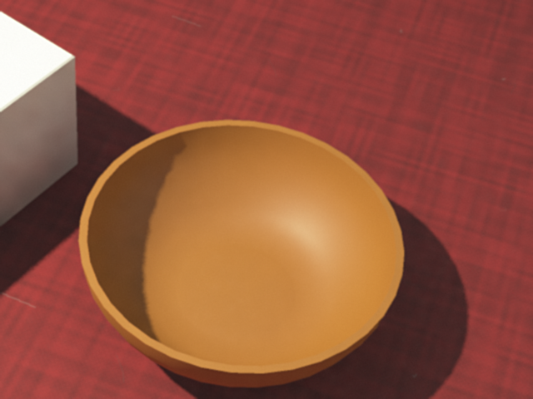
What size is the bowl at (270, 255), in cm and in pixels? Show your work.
True span ≈ 12.3 cm
Edges: (79, 240), (402, 267)
Span in the image = √((402 - 79)² + (267 - 240)²) = 324 px
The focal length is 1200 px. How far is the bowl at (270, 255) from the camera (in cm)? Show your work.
Depth = focal length · true span / span in the image = 1200 · 12.3 / 324 = 45.6 cm
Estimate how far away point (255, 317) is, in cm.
48.0
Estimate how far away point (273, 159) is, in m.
0.508
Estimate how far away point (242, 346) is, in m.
0.470
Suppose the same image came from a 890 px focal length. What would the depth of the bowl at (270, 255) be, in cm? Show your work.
Depth = focal length · true span / span in the image = 890 · 12.3 / 324 = 33.8 cm
